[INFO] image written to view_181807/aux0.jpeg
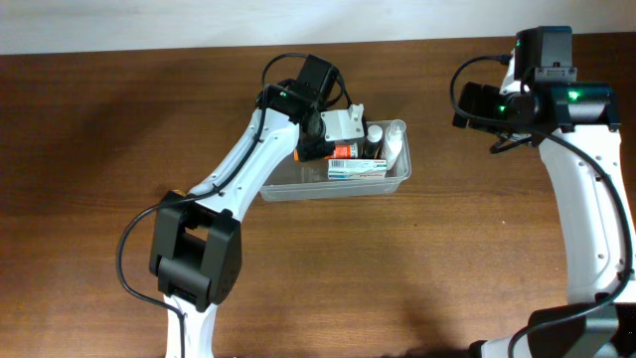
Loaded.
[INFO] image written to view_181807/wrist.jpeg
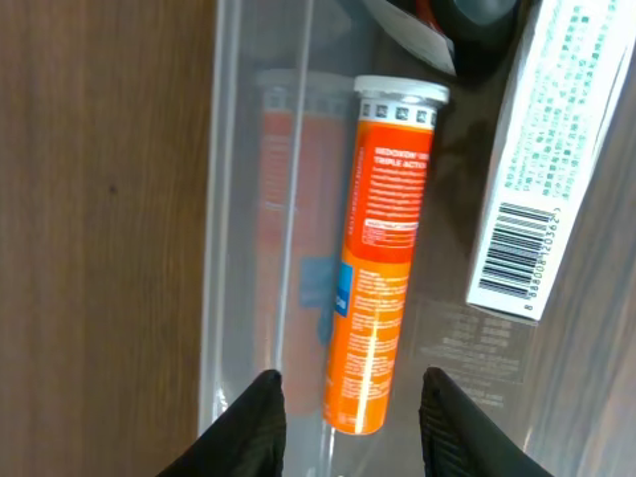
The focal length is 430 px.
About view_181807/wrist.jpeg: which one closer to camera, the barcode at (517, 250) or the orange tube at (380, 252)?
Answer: Of the barcode at (517, 250) and the orange tube at (380, 252), nearest the camera position is the barcode.
